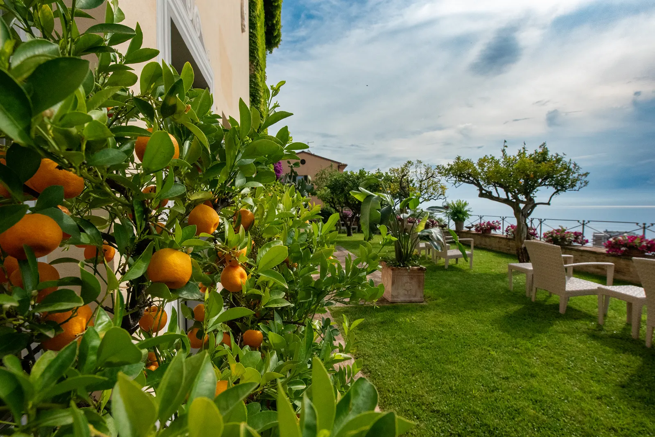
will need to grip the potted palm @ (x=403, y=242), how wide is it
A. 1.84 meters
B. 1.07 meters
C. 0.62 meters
B. 1.07 meters
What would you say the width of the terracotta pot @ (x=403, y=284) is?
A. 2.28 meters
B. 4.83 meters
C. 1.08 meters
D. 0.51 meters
D. 0.51 meters
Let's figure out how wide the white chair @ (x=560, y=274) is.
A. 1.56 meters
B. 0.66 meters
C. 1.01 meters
B. 0.66 meters
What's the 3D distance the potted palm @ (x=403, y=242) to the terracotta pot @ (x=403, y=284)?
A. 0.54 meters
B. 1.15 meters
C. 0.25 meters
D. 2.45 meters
A. 0.54 meters
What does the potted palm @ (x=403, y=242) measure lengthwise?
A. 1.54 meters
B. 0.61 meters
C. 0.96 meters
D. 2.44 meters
A. 1.54 meters
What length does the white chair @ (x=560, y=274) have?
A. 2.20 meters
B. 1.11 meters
B. 1.11 meters
